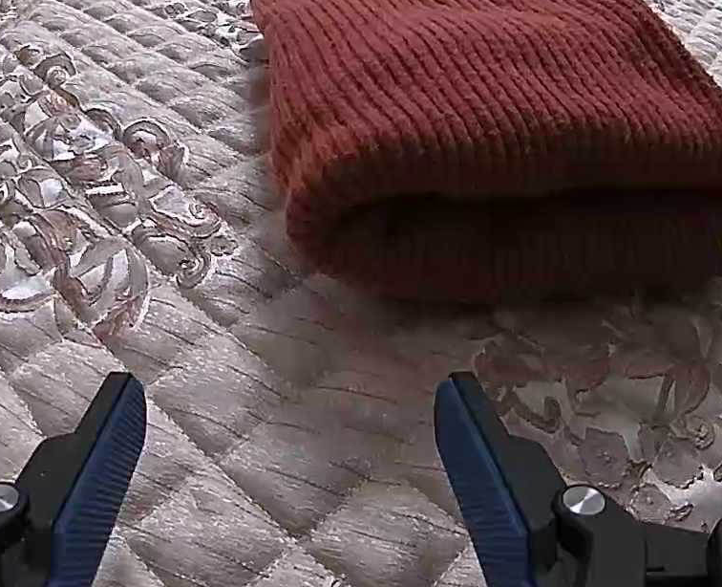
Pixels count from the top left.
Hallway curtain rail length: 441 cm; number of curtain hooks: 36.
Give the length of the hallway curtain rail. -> 441 cm
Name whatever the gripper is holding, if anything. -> Nothing; it's empty.
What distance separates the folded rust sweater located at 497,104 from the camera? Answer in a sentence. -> The camera is 14.1 cm from the folded rust sweater located at 497,104.
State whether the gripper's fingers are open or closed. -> The gripper's fingers are spread open.
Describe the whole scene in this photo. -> A reddish-brown ribbed knit item lies on a quilted, beige-grey cover decorated with a floral, scrolling pattern. Two black gripper fingers with dark blue ribbed pads reach in from the bottom of the view.
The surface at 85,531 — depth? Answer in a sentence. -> I'd estimate 7.7 cm.
